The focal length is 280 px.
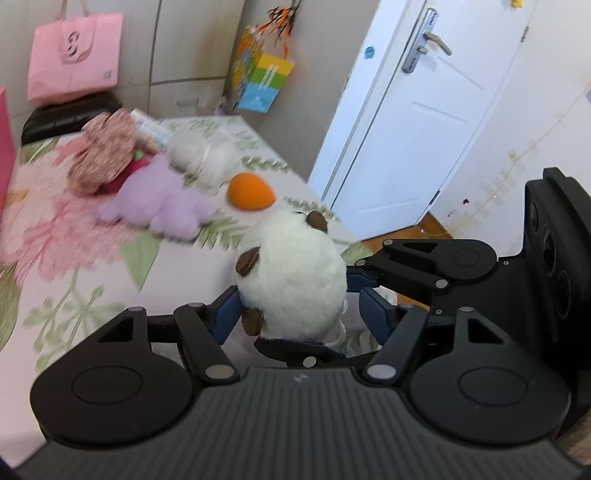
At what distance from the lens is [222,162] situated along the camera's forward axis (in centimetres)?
30.0

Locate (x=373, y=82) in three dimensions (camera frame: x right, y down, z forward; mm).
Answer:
(200, -386, 642)

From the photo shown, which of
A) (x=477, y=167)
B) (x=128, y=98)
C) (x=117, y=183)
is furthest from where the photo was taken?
(x=477, y=167)

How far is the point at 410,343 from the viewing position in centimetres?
7.1

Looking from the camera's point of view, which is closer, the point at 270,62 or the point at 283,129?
the point at 270,62

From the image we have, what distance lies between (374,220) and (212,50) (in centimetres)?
101.9

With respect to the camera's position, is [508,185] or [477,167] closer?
[508,185]

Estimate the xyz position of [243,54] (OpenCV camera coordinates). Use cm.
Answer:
(-18.1, -56.5, 76.2)

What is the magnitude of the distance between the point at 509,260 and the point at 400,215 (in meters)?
1.268

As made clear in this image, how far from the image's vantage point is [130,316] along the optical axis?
8.0 centimetres

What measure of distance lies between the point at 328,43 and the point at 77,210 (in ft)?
2.261

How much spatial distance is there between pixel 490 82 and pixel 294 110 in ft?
2.999

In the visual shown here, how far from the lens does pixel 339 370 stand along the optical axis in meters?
0.058

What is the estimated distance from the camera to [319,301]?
0.480 feet

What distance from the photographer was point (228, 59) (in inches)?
38.93

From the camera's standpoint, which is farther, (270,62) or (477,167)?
(477,167)

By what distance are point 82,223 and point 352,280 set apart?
0.852 feet

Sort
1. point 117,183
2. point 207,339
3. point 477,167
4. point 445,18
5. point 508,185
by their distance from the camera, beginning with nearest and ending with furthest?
point 207,339
point 117,183
point 445,18
point 508,185
point 477,167

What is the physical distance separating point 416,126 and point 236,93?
0.625 m

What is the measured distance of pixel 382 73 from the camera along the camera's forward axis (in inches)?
24.73

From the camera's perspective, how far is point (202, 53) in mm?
890

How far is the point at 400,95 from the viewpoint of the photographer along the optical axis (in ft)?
2.366

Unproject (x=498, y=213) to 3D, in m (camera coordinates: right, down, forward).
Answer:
(1.043, -0.072, 1.165)
